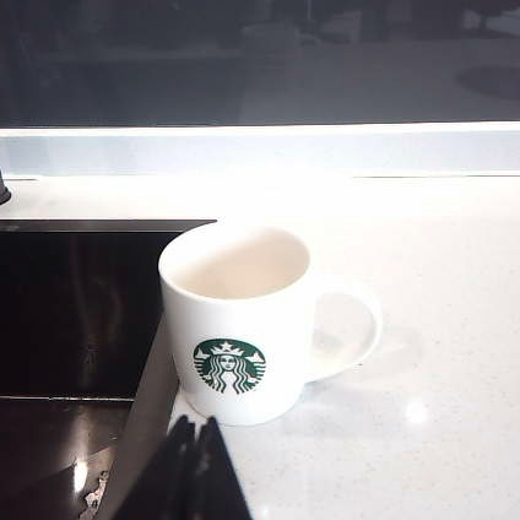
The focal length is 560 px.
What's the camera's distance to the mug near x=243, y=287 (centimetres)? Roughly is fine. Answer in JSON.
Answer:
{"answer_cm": 35}
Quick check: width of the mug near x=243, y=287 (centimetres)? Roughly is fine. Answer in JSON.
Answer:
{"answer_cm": 11}
